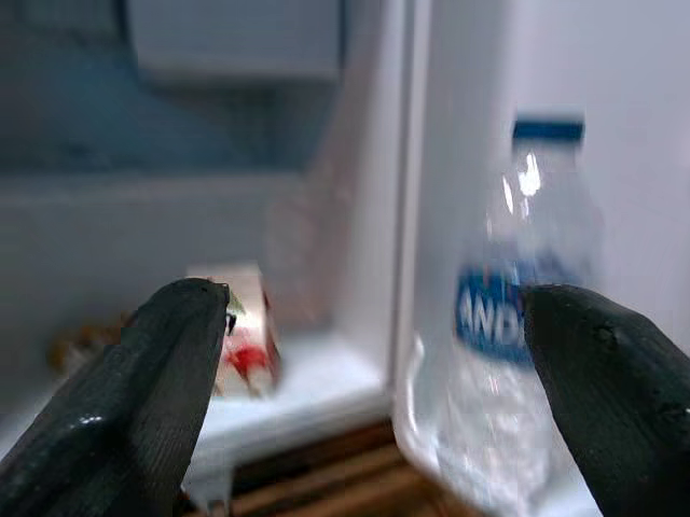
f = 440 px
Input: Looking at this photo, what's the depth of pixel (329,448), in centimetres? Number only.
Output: 41.3
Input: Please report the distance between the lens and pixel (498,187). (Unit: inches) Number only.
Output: 8.7
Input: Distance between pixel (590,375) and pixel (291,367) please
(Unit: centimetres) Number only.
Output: 41.4
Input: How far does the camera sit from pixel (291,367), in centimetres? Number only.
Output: 46.4
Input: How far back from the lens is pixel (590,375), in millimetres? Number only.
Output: 75
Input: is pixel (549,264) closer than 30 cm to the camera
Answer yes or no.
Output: Yes
